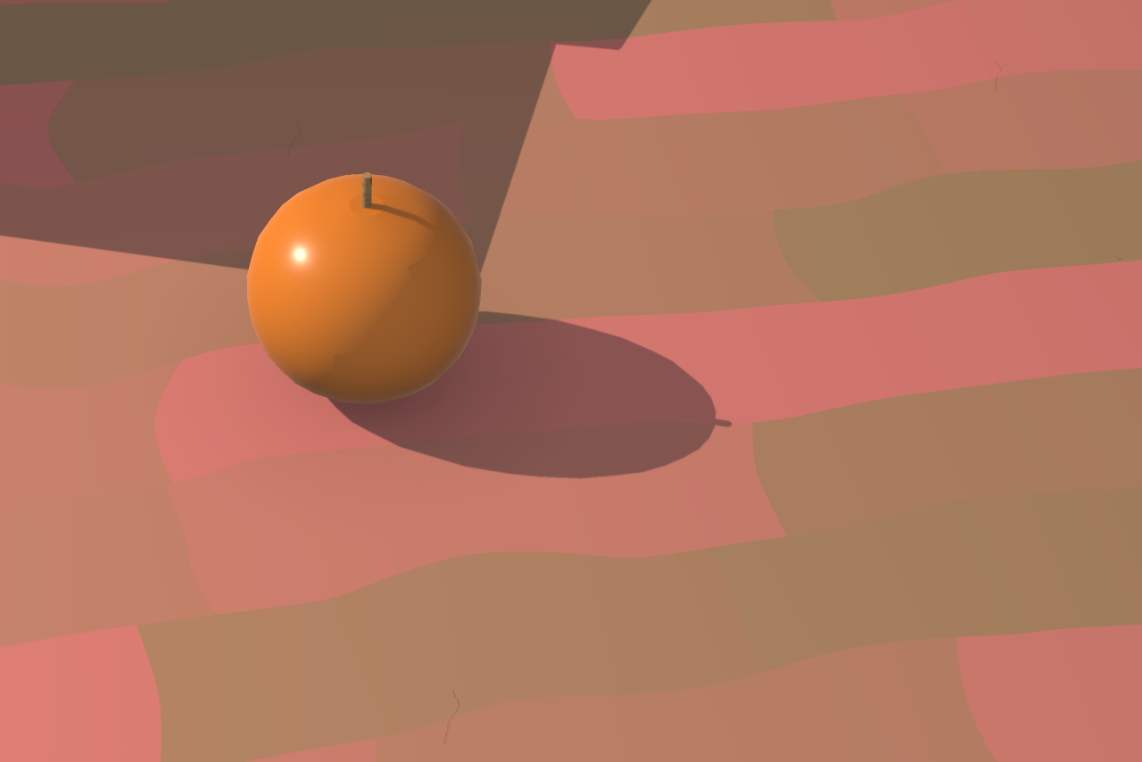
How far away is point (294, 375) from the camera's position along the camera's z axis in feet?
2.245

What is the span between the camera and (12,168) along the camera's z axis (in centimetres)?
77.0

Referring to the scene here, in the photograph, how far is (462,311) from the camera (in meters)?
0.681

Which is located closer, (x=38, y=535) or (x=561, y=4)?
(x=38, y=535)

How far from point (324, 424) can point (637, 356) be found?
9.4 cm

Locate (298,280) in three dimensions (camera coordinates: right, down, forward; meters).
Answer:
(-0.072, -0.026, 0.668)

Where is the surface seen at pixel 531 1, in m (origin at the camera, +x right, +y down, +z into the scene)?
(-0.013, -0.128, 0.855)

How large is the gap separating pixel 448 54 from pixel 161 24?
94 millimetres

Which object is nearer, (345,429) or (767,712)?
(767,712)

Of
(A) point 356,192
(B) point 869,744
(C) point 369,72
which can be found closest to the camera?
(B) point 869,744

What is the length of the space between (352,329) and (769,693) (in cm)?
14.4

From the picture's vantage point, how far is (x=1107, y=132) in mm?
825

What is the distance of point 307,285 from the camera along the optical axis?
0.667 m

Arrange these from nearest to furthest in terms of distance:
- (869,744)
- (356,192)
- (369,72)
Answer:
1. (869,744)
2. (356,192)
3. (369,72)

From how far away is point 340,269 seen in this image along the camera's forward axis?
0.665 m

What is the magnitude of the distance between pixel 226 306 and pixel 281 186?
0.188 ft

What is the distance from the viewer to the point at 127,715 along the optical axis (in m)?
0.619

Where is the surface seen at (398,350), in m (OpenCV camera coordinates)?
(-0.046, -0.008, 0.671)

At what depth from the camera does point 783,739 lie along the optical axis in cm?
62.8

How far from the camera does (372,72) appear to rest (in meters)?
0.819

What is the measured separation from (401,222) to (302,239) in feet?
0.087

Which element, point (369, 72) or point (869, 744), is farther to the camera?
point (369, 72)
